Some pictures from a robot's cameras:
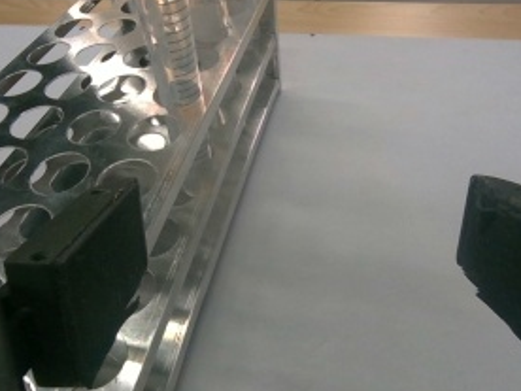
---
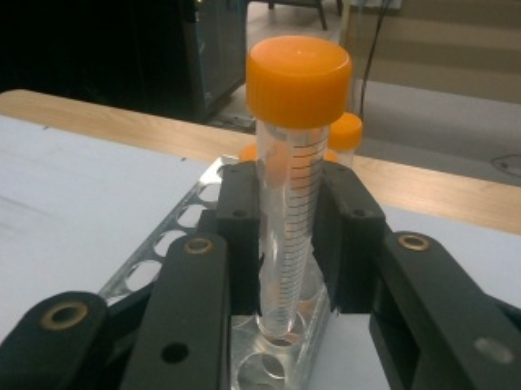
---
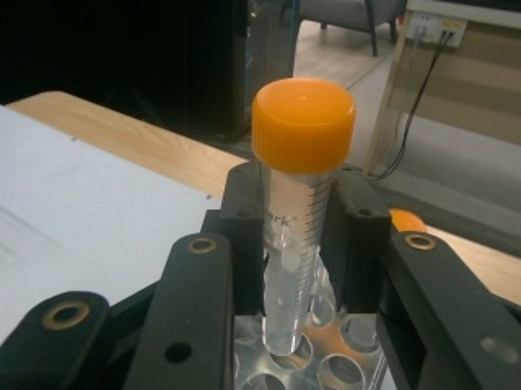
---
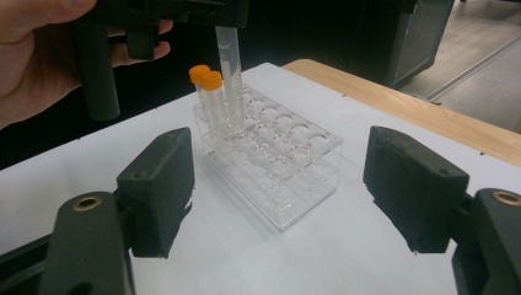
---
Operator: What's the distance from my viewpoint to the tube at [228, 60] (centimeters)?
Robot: It's roughly 22.6 centimetres from the lens.
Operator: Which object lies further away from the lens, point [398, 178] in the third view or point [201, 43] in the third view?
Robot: Point [398, 178] in the third view is further away.
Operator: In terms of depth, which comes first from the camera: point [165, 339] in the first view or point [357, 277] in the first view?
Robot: That's point [165, 339] in the first view.
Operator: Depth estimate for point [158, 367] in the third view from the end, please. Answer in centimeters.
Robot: Close to 4.6 centimetres.
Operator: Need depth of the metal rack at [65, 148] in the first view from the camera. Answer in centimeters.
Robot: 14.3 centimetres from the camera.
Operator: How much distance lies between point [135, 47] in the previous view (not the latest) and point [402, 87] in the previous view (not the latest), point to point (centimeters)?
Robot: I get 102.1 centimetres.
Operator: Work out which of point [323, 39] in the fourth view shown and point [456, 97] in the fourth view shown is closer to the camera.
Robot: That's point [323, 39] in the fourth view shown.
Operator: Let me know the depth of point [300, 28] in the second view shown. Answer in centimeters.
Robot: Close to 319.2 centimetres.
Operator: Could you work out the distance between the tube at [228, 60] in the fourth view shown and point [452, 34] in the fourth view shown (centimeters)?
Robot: Around 294.0 centimetres.
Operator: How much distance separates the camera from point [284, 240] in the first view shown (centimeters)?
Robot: 19.9 centimetres or so.
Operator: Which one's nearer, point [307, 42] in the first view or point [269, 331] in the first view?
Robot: Point [269, 331] in the first view is closer.
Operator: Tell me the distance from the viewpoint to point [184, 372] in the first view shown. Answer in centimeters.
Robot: Its depth is about 16.2 centimetres.
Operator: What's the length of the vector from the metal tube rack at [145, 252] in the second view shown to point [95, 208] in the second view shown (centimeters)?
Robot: It comes to 16.6 centimetres.
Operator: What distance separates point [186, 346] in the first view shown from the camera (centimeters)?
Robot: Estimated at 15.8 centimetres.
